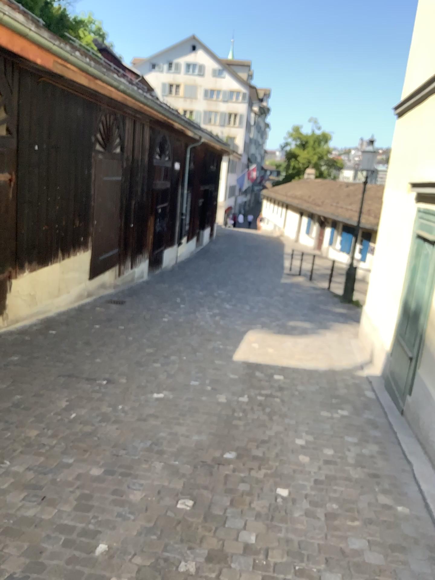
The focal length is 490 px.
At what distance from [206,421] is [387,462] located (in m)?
1.42

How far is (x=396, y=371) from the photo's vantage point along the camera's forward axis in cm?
480

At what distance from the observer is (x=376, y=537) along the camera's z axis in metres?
2.58

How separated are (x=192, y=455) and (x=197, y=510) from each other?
679 mm

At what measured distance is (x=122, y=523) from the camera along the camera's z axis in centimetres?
250

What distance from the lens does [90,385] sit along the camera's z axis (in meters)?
4.61

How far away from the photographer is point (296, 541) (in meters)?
2.47

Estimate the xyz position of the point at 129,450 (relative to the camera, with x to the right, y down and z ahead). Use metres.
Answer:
(-0.61, 1.11, 3.34)

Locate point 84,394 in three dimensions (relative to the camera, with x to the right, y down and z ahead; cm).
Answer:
(-120, 95, 436)

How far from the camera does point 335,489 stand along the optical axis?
3055mm

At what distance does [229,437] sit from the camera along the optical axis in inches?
147

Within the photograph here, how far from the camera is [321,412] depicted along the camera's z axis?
441cm

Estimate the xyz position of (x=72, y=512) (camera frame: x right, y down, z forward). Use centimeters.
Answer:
(-77, 118, 256)

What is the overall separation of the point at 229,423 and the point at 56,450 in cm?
139

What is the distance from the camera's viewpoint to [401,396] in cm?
454
